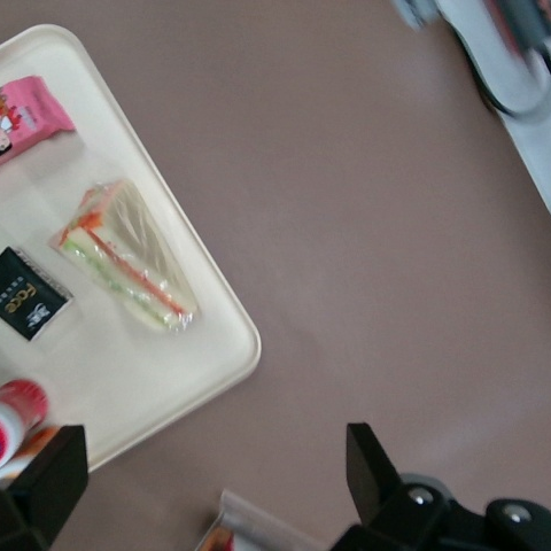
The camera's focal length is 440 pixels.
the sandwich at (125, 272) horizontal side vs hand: Left
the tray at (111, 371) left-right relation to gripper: Left
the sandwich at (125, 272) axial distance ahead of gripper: 203mm
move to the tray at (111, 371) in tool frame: Left: 125mm / down: 75mm / forward: 269mm
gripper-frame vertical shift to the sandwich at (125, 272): Up: 30mm
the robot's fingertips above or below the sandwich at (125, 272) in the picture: Below
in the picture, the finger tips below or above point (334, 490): Above
